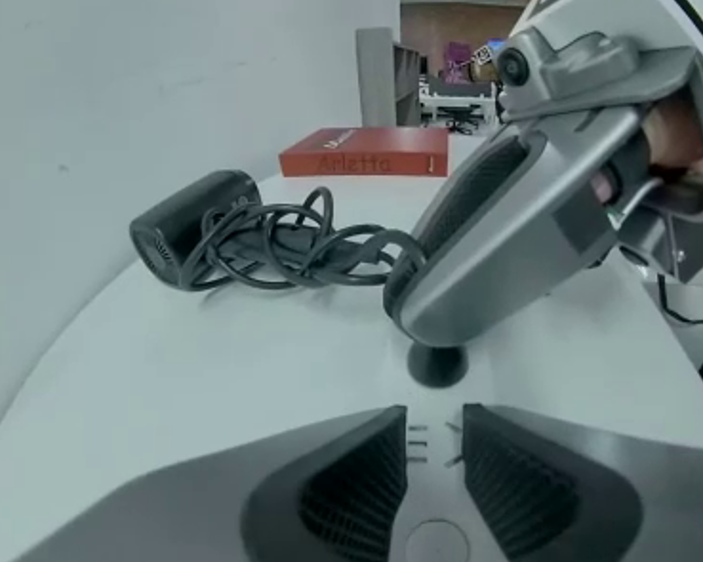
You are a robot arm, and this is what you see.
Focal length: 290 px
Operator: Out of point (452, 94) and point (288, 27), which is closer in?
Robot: point (288, 27)
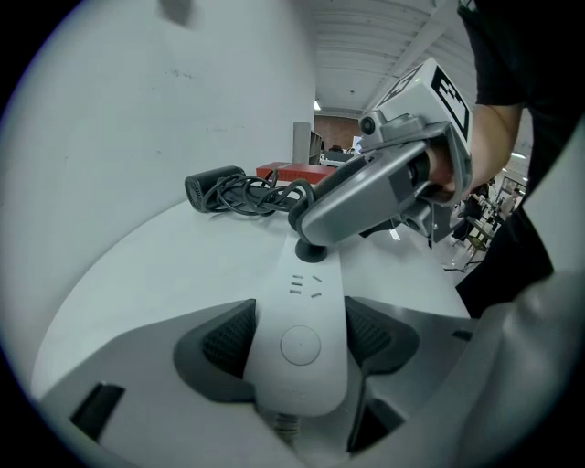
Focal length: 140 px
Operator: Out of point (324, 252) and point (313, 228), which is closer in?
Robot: point (313, 228)
